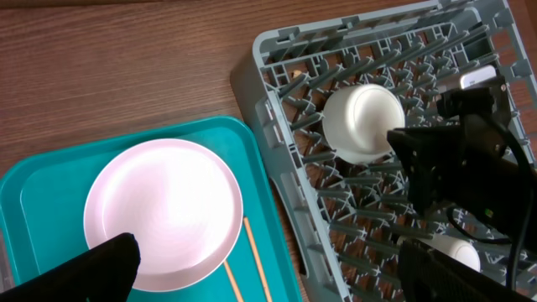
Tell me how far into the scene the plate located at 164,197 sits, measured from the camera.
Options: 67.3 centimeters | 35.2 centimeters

35.2 centimeters

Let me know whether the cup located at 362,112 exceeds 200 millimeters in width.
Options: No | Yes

No

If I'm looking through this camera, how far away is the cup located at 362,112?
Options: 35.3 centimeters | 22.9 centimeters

35.3 centimeters

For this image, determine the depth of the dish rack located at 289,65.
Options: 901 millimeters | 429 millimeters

429 millimeters

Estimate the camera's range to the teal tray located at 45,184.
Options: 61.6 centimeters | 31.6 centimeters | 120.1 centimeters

31.6 centimeters

